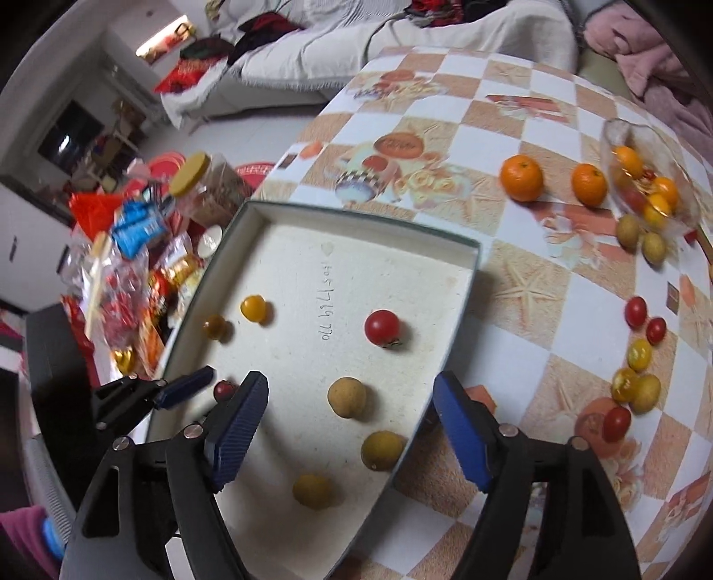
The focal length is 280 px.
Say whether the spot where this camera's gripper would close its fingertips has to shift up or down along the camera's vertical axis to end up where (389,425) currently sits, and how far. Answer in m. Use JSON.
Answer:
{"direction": "down", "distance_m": 0.042}

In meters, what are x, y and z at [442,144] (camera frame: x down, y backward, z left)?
(-0.158, -0.225, -0.091)

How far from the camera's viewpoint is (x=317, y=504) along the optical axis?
0.467 ft

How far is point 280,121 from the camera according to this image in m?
1.35

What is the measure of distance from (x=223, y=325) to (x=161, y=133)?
14.605 ft

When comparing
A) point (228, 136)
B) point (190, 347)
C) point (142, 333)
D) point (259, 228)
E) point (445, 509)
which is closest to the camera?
point (445, 509)

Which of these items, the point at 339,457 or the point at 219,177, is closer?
the point at 339,457

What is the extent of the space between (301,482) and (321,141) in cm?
33.6

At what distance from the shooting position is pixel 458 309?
175 mm

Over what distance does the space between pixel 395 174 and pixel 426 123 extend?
0.278 feet

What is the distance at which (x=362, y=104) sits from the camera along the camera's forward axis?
0.29 metres

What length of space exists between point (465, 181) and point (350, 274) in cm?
12.9

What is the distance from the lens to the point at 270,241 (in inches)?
9.88

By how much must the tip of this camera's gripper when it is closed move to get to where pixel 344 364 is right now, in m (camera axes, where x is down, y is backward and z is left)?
(0.005, -0.058, 0.005)

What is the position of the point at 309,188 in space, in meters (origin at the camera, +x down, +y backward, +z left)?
(-0.120, -0.262, 0.041)

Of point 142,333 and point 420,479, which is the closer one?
point 420,479

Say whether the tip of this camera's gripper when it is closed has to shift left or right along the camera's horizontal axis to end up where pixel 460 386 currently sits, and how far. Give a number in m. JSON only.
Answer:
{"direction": "right", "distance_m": 0.043}

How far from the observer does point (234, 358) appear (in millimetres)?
222

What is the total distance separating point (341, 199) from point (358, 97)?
0.633 ft

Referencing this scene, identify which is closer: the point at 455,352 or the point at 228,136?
the point at 455,352

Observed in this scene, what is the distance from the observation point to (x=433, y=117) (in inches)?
9.45

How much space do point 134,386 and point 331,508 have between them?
0.17 meters

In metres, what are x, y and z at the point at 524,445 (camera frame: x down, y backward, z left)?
(0.044, -0.065, -0.055)

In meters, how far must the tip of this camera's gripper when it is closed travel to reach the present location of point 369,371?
0.05

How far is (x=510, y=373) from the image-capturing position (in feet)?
0.50

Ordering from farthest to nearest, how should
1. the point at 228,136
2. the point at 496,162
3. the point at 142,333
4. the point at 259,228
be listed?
the point at 228,136
the point at 142,333
the point at 259,228
the point at 496,162

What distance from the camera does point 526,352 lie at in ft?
0.50
